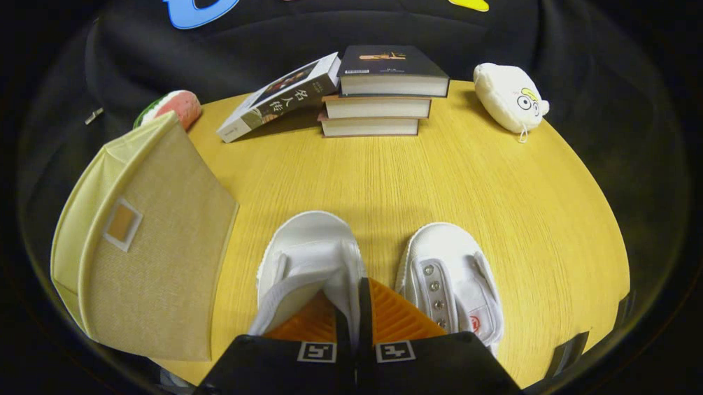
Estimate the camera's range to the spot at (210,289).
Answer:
20.7 centimetres
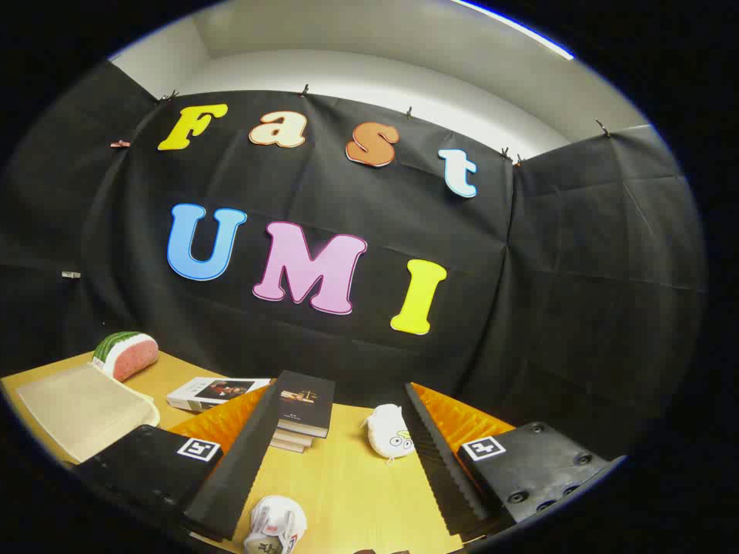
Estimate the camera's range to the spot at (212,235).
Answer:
77.1 centimetres
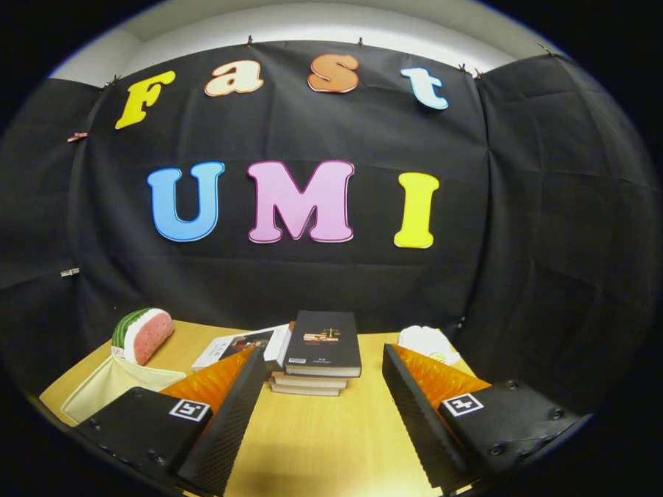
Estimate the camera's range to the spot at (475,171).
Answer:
82.2 centimetres
